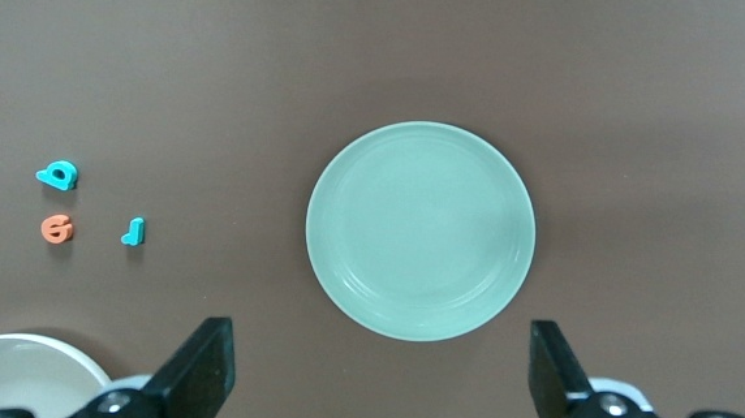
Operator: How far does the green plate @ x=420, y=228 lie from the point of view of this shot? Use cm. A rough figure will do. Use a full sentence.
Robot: The depth of the green plate @ x=420, y=228 is 46 centimetres.
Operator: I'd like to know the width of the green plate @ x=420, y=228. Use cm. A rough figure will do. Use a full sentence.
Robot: To fit around the green plate @ x=420, y=228, the fingers should spread 20 centimetres.
